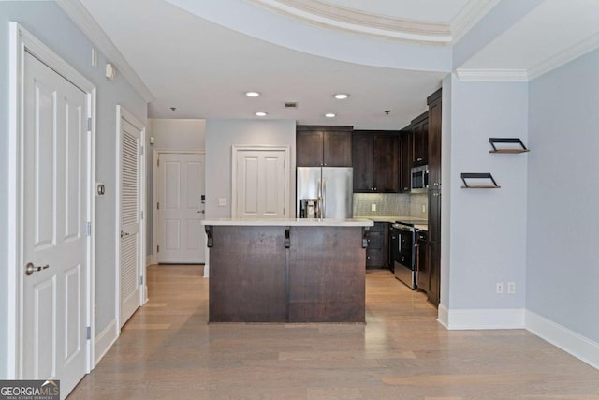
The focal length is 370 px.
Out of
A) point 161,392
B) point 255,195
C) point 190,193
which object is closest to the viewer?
point 161,392

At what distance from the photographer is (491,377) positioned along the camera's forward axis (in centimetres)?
267

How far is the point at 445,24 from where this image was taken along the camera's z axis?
3402mm

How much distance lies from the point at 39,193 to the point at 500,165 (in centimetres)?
377

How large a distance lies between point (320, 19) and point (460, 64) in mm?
1367

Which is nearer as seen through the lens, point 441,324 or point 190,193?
point 441,324

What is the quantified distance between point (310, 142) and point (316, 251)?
2837 millimetres

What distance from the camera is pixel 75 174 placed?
2479 millimetres

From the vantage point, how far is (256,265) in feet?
12.5

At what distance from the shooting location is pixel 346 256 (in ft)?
12.6

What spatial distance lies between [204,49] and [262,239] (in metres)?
1.87

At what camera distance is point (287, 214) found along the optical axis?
5.90 metres

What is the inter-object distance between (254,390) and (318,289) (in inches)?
58.1

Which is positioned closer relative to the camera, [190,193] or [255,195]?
[255,195]

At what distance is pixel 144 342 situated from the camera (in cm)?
328

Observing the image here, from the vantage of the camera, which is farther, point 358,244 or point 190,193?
point 190,193

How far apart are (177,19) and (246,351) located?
8.54 feet

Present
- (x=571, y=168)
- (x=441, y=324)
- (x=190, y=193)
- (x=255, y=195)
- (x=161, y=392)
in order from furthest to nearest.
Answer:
(x=190, y=193)
(x=255, y=195)
(x=441, y=324)
(x=571, y=168)
(x=161, y=392)

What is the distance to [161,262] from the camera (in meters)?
6.95

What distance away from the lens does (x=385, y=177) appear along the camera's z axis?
670 cm

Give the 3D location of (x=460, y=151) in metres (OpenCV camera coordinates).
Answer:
(1.57, -0.47, 3.58)

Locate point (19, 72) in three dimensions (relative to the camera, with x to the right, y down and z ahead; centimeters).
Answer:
(-137, -62, 179)

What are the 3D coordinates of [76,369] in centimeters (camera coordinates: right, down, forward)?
(-153, 116, 252)
